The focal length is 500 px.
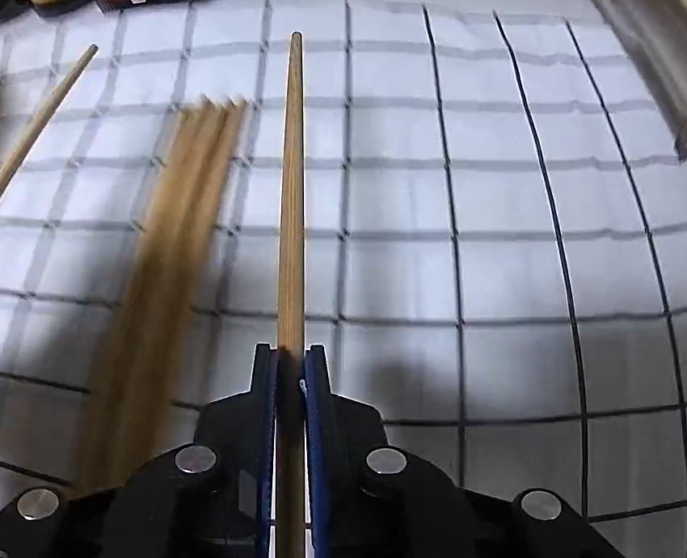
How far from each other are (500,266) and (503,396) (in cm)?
5.4

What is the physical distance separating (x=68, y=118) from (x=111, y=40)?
0.06 meters

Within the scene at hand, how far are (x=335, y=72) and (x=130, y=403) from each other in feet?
0.63

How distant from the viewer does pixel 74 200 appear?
0.22 metres

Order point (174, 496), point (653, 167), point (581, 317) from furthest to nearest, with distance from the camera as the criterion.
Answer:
point (653, 167)
point (581, 317)
point (174, 496)

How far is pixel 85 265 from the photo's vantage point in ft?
0.66

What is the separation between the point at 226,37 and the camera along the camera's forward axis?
0.26 m

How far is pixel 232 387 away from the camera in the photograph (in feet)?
0.59

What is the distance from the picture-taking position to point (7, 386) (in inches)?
6.84

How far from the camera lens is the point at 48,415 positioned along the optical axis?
0.556ft

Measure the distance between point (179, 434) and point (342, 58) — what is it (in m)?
0.20

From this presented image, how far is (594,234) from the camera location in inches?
7.91

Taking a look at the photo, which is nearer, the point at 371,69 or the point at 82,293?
the point at 82,293

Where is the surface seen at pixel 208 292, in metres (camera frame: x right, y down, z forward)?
(-0.054, 0.006, 0.197)

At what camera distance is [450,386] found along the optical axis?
17.8 centimetres

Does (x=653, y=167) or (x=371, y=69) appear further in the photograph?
(x=371, y=69)

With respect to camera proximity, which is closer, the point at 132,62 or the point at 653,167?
the point at 653,167

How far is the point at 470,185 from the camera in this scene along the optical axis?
219 mm

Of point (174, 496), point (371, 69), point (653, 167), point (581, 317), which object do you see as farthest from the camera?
point (371, 69)

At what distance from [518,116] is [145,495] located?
237 mm

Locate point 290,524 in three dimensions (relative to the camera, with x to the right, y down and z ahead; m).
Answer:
(-0.010, 0.054, 0.099)

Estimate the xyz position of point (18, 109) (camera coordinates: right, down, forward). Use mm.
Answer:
(-205, -107, 255)

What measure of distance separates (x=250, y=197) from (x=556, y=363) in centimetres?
14.8
